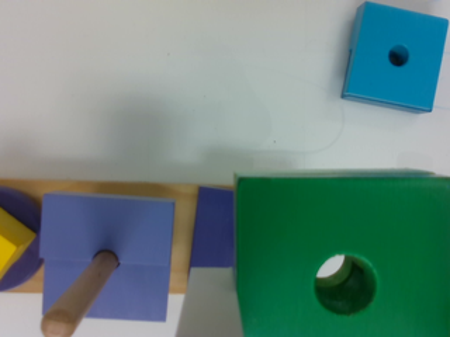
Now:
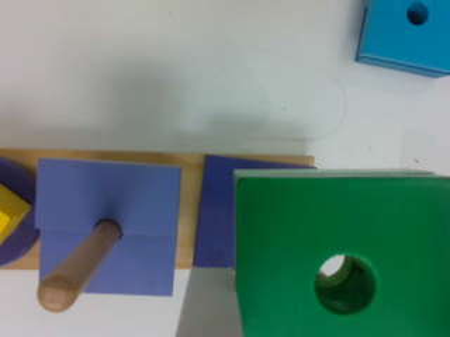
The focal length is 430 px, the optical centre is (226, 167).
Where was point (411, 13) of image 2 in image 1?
[393, 54]
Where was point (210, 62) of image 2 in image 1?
[205, 98]
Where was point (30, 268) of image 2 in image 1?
[34, 292]
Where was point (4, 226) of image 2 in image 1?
[11, 255]
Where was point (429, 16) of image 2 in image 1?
[409, 58]
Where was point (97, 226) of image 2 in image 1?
[96, 257]
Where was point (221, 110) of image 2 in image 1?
[215, 142]
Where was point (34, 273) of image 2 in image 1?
[38, 296]
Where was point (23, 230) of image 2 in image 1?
[28, 257]
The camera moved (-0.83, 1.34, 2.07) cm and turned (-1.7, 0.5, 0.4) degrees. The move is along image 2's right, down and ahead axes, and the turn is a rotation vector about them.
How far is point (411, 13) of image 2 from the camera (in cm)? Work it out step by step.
Match in image 1: (393, 54)
Lens distortion: small
With the camera's turn undone = (393, 54) rotated by (1.7, -0.5, -0.4) degrees = (389, 39)
Parallax in y = 39 - 13 = 26 px
Pixels from centre = 39 - 167 = -128 px
Depth = (focal length * move down - pixels from centre * move ahead) / parallax = (430 * 1.34 - (-128) * 2.07) / 26 = (576.2 - (-264.96)) / 26 = 841.16 / 26 = 32.4 cm
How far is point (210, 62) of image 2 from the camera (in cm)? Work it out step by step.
Match in image 1: (205, 98)
Lens distortion: small
With the camera's turn undone = (205, 98) rotated by (1.7, -0.5, -0.4) degrees = (201, 85)
Parallax in y = 85 - 62 = 23 px
Pixels from centre = 85 - 167 = -82 px
Depth = (focal length * move down - pixels from centre * move ahead) / parallax = (430 * 1.34 - (-82) * 2.07) / 23 = (576.2 - (-169.74)) / 23 = 745.94 / 23 = 32.4 cm
